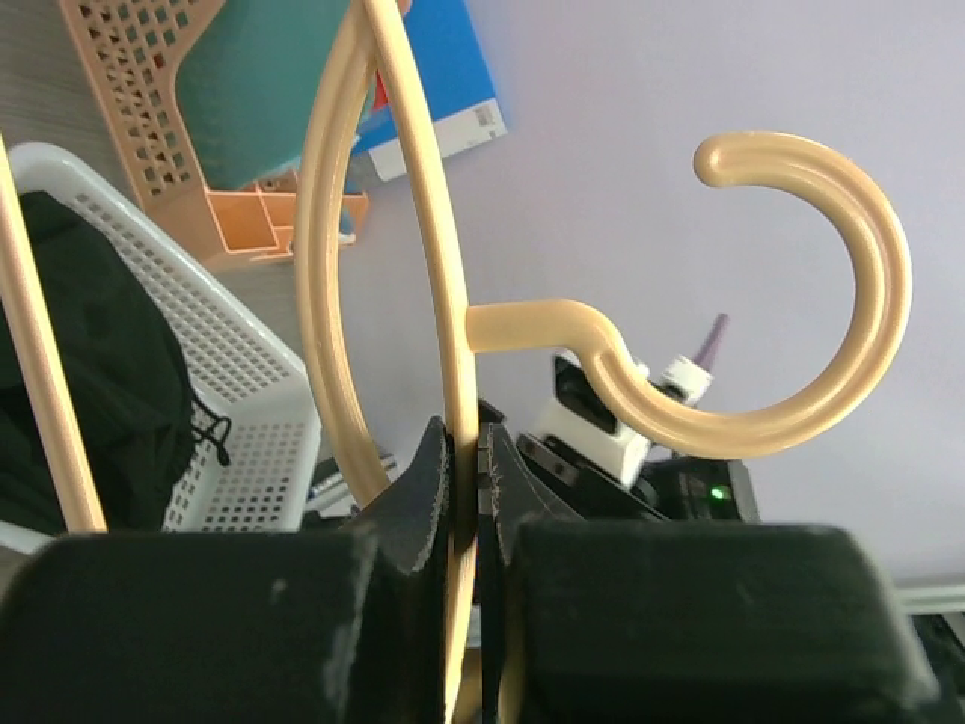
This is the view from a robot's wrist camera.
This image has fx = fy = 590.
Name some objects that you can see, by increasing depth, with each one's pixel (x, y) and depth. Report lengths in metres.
- black cloth: [125, 368], 0.384 m
- teal plastic object: [246, 89], 0.551 m
- orange plastic basket: [131, 53], 0.567 m
- white plastic basket: [238, 368], 0.603 m
- blue box: [460, 91], 0.781 m

